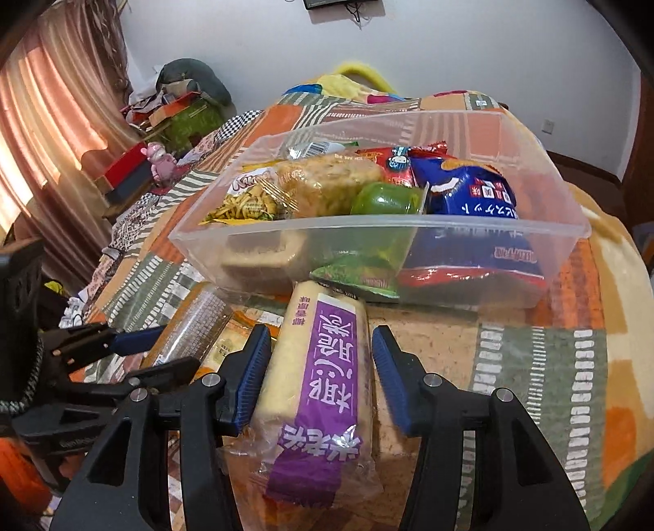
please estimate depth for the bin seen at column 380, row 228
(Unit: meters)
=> Approx. 0.101 m.
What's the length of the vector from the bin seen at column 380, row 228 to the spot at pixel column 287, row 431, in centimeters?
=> Approx. 8.5 cm.
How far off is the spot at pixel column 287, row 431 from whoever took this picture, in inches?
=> Approx. 2.8 in.
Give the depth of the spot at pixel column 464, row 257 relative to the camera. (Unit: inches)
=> Approx. 4.0 in.
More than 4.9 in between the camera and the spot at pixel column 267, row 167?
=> Yes.
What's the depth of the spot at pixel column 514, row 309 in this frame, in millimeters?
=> Approx. 120 mm.
